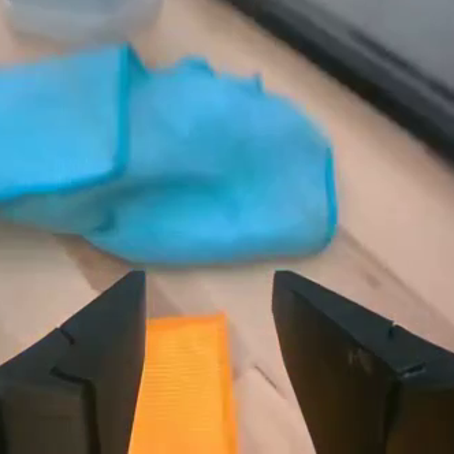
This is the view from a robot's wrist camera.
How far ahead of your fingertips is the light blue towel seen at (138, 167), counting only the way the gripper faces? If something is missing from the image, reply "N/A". 11.4 centimeters
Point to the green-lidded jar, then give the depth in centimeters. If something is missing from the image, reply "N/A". N/A
